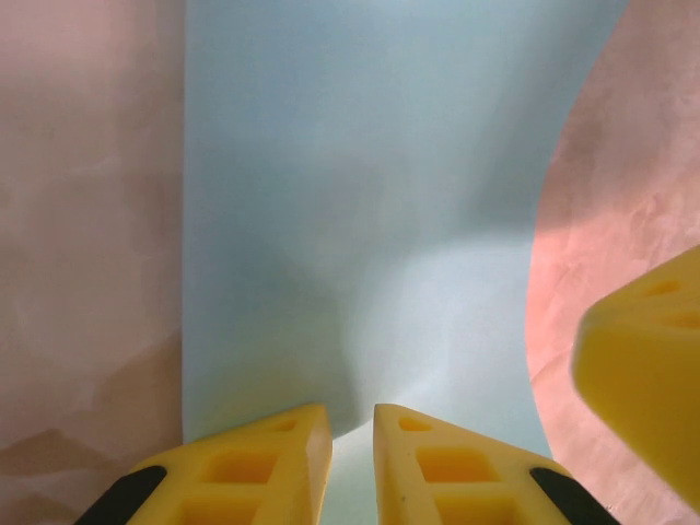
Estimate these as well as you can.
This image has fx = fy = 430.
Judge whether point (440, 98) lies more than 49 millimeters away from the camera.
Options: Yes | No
Yes

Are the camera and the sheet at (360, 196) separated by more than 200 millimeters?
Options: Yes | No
No

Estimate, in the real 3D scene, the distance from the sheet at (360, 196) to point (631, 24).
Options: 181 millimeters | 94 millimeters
94 millimeters

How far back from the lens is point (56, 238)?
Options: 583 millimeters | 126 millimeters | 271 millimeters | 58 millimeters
58 millimeters

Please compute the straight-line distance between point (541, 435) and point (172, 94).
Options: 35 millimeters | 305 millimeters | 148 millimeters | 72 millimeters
148 millimeters

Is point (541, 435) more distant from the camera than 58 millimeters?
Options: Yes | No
Yes

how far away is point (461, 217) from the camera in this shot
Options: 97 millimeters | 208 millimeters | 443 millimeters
97 millimeters

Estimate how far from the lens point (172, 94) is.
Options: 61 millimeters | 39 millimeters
61 millimeters

